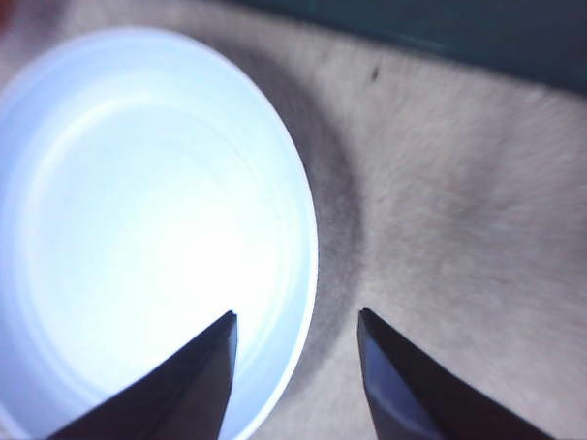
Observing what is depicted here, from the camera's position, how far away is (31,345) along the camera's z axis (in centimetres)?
22.2

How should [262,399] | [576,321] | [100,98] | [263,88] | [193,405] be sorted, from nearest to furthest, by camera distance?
[193,405]
[576,321]
[262,399]
[263,88]
[100,98]

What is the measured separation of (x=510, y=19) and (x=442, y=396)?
14.7cm

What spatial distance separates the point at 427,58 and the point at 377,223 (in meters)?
0.070

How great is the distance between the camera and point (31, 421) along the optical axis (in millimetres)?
200

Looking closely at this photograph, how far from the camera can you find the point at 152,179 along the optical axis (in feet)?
0.720

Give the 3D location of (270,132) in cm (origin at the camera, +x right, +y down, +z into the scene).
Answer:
(-1.0, -3.9, 19.6)

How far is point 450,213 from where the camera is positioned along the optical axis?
170mm

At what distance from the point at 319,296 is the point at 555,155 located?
10.5 cm

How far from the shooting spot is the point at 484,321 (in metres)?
0.164

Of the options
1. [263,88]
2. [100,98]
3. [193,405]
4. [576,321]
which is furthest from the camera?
[100,98]

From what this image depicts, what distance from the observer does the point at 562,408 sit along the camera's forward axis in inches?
6.05

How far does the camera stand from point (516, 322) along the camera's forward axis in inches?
6.30

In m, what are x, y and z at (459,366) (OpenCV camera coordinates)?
(0.063, 0.055, 0.166)

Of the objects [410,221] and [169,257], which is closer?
[410,221]

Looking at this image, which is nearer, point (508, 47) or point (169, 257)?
point (508, 47)

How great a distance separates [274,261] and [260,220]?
2.0 centimetres

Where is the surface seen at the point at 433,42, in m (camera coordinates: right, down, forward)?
(0.055, -0.070, 0.171)

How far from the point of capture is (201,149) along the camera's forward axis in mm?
210

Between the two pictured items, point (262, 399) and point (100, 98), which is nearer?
point (262, 399)

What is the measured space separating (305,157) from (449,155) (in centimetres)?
6.0

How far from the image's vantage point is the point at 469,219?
0.549 ft

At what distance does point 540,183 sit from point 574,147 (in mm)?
17
